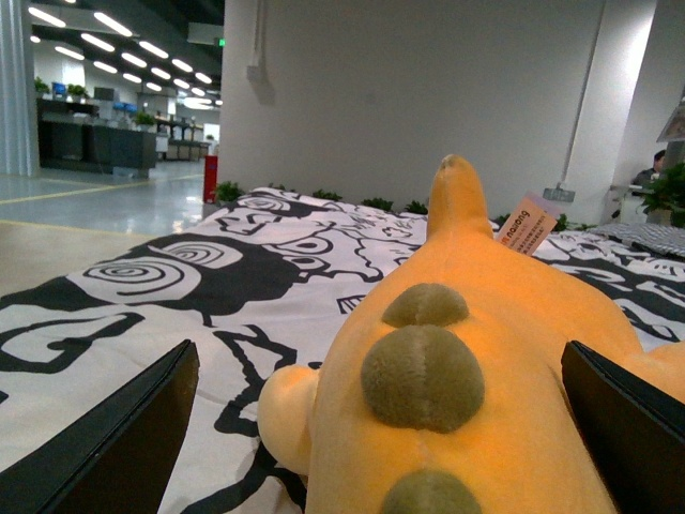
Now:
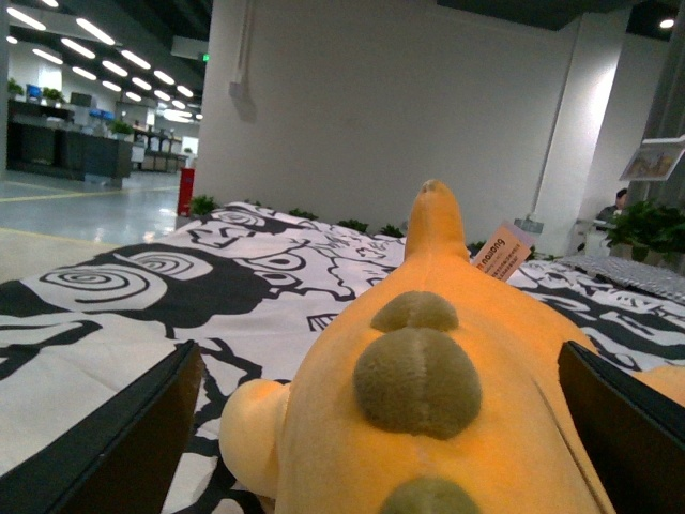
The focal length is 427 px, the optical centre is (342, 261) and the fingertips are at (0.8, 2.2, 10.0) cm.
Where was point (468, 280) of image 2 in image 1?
[490, 257]
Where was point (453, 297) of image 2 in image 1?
[473, 278]
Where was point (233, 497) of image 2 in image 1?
[277, 475]
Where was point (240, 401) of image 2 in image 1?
[274, 387]
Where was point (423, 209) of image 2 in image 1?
[442, 186]
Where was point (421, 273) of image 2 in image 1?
[441, 254]
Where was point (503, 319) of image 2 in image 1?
[524, 299]
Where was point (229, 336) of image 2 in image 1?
[263, 322]
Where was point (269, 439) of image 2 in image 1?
[301, 424]
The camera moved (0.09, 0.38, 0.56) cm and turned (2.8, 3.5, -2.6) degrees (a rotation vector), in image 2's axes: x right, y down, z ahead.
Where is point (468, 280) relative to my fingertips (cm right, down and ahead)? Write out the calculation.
Same point in image 1: (490, 257)
Lens distortion: small
With the camera's turn undone = (490, 257) rotated by (-2.8, -3.5, 2.6) degrees = (461, 284)
Shift in x = 461 − 468 = -7 px, too small to triangulate
Depth ≈ 17.6 cm
Right of the camera = (x − centre x) × depth / focal length = (468 − 342) × 17.6 / 427 = 5.2 cm
Down from the camera = (y − centre y) × depth / focal length = (280 − 261) × 17.6 / 427 = 0.8 cm
Offset = (right, down, depth) − fingertips = (5.2, 0.8, 17.6) − (0.8, 2.2, 10.0) = (4.4, -1.4, 7.6) cm
If I closed now, would that point be between the fingertips? no
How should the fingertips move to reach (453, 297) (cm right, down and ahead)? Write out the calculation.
Same point in image 1: (473, 278)
Lens distortion: small
With the camera's turn undone = (473, 278) rotated by (-2.8, -3.5, 2.6) degrees = (444, 304)
Shift in x = 444 − 453 = -9 px, too small to triangulate
Depth ≈ 15.6 cm
Right of the camera = (x − centre x) × depth / focal length = (453 − 342) × 15.6 / 427 = 4.1 cm
Down from the camera = (y − centre y) × depth / focal length = (297 − 261) × 15.6 / 427 = 1.3 cm
Offset = (right, down, depth) − fingertips = (4.1, 1.3, 15.6) − (0.8, 2.2, 10.0) = (3.3, -0.9, 5.6) cm
If I closed now, would that point be between the fingertips? no
